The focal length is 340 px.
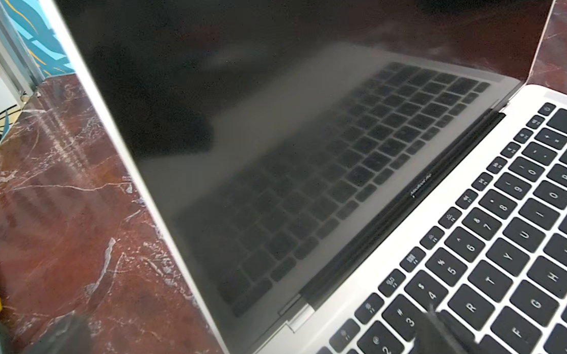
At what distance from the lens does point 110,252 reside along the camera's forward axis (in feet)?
0.768

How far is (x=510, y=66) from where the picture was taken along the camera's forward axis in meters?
0.252

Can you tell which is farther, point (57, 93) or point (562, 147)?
point (57, 93)

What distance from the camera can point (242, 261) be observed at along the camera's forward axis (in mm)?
139

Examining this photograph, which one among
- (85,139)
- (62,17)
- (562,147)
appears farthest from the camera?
(85,139)

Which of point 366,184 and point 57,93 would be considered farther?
point 57,93

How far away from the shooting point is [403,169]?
0.210 meters

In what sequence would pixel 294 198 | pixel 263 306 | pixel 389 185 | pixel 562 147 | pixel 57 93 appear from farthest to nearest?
1. pixel 57 93
2. pixel 562 147
3. pixel 389 185
4. pixel 263 306
5. pixel 294 198

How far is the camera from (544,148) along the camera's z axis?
0.253 m

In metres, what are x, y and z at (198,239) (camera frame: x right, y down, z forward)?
(-0.029, 0.019, 0.115)

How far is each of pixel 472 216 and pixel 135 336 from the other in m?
0.209

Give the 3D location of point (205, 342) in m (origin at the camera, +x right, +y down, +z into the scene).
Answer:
(-0.044, 0.084, 0.196)

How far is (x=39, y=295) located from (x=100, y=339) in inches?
2.29

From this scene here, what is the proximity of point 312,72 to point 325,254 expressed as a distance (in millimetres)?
105

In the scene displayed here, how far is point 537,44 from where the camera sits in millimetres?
269

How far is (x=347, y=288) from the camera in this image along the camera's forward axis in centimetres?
20.0

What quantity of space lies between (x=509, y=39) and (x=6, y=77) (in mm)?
534

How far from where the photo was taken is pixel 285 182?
136 mm

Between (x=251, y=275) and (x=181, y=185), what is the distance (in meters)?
0.063

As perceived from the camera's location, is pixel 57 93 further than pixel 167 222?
Yes

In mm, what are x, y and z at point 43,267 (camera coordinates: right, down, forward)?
(-166, 58, 230)

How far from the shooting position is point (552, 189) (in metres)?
0.232

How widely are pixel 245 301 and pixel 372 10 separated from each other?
0.401ft
